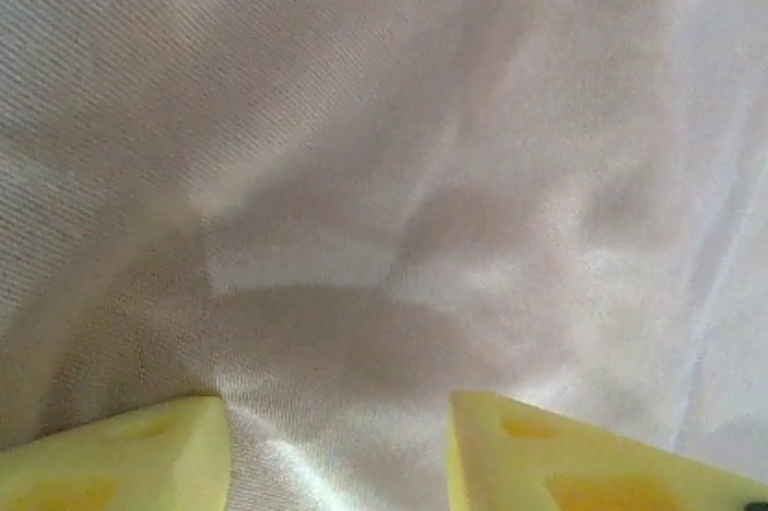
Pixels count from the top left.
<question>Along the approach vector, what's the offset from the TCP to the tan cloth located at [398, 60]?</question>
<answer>1.7 cm</answer>
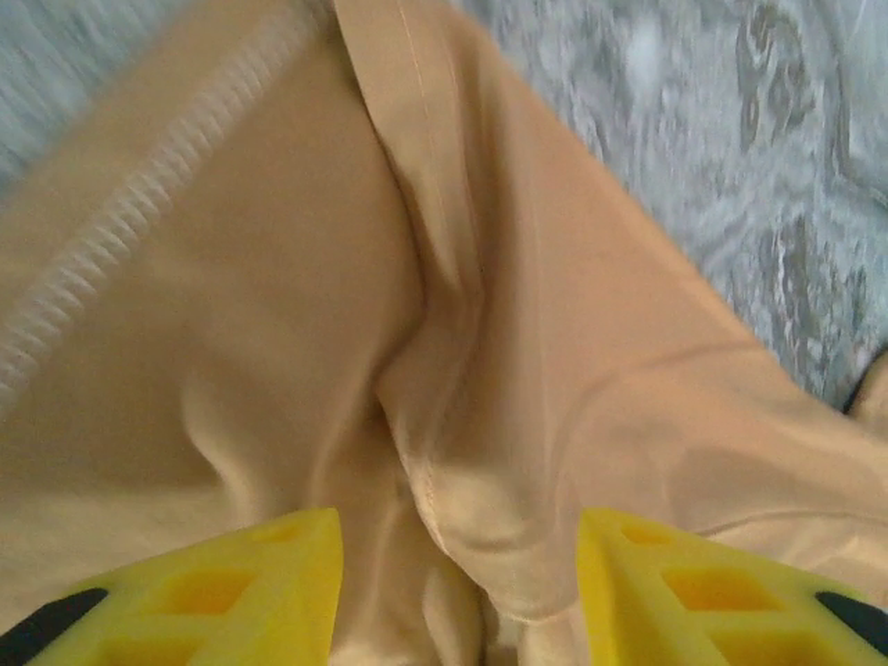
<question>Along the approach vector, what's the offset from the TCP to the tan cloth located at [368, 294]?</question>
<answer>4.0 cm</answer>
